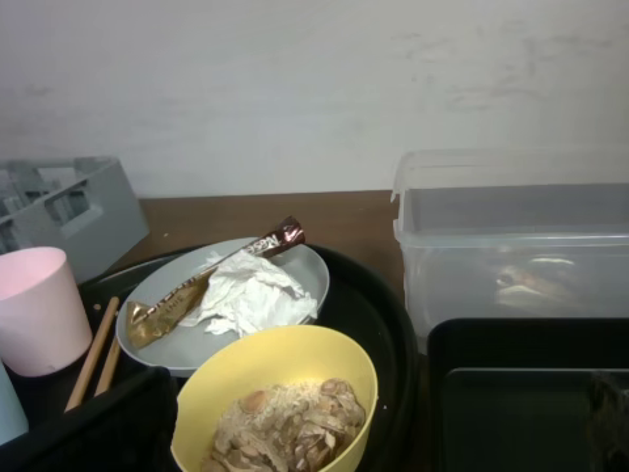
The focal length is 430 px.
Prompt: lateral offset of the grey-green plate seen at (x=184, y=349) from the end effector's fingertips.
(A) right 0.16 metres (B) left 0.16 metres
Response: B

Prompt: lateral offset of the pink cup from the end effector's fingertips.
(A) left 0.25 metres (B) right 0.25 metres
Response: A

Prompt: lateral offset of the yellow bowl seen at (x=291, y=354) from the end effector's fingertips.
(A) right 0.06 metres (B) left 0.06 metres
Response: B

Prompt: Along the tool's pointing axis, how far past the tip is the grey-green plate?
(A) 0.70 metres (B) 0.11 metres (C) 0.21 metres (D) 0.38 metres
Response: C

